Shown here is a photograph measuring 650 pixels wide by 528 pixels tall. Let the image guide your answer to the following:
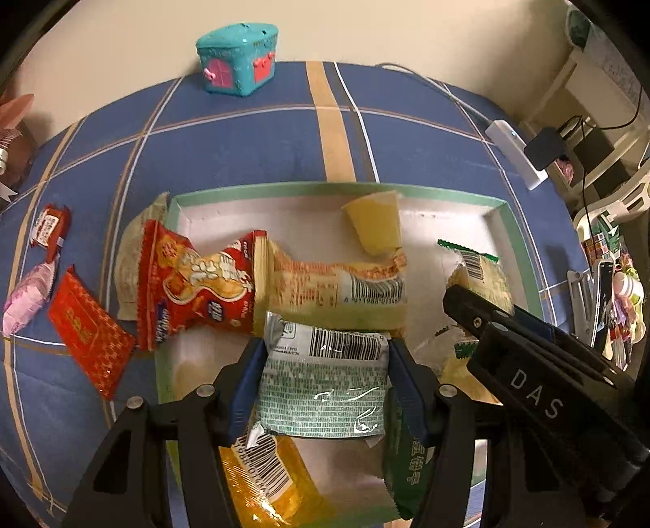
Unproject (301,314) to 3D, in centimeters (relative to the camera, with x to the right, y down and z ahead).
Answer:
(-1.1, 1.8, 12.6)

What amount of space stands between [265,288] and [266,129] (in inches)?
6.84

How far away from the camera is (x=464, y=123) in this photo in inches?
10.82

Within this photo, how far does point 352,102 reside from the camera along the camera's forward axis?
241 millimetres

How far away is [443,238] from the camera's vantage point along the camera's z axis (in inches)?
7.83

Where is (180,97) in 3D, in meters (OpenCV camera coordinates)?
(-0.190, -0.240, 0.224)

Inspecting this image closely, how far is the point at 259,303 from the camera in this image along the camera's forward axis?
134 millimetres

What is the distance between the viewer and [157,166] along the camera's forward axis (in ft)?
0.61

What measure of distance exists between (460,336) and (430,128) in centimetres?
25.0

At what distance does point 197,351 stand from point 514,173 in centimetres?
43.0

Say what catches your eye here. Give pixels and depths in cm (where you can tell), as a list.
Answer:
- red sachet (87, 329)
- long yellow packet (337, 284): 12.9 cm
- orange-yellow packet (264, 475): 9.5 cm
- teal toy box (238, 57)
- tray (522, 252): 18.1 cm
- small red-and-white candy (51, 228)

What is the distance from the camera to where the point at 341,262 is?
0.585 ft

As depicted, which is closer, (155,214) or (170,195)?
(155,214)

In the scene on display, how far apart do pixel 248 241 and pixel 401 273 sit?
9.3 centimetres

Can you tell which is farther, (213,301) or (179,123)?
(179,123)

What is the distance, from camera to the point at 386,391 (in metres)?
0.10

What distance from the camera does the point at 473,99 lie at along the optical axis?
0.32 m
